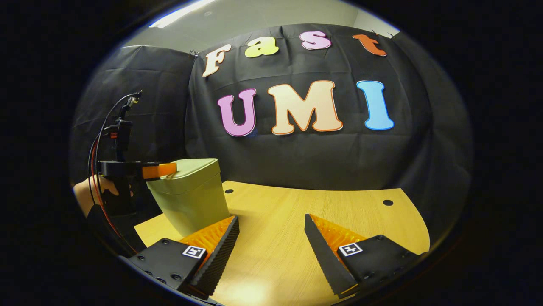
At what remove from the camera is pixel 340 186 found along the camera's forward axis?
0.683 meters

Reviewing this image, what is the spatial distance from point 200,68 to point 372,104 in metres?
1.374

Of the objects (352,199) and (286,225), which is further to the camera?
(352,199)

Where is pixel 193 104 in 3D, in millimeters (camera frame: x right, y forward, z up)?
(-684, 955, 513)

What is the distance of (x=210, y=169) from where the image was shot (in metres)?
0.376

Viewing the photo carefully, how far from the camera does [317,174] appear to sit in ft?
2.365

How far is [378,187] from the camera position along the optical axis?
0.591 metres

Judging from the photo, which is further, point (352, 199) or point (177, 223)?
point (352, 199)

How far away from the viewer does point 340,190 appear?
0.687 meters

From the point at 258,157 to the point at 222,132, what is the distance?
1.097 ft

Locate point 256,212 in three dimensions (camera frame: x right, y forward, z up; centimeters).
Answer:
(-6.8, 55.5, -28.0)

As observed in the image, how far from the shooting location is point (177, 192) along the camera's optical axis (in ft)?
0.834

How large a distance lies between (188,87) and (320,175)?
1.345m

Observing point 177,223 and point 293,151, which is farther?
point 293,151

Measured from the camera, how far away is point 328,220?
0.453 meters

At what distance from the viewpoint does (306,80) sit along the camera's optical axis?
633mm

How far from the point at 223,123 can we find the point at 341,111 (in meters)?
0.751

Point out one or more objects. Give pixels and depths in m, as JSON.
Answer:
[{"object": "bin", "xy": [191, 198], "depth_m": 0.282}, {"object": "wooden desktop", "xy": [277, 227], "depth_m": 0.454}, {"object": "lid", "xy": [191, 167], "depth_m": 0.323}]
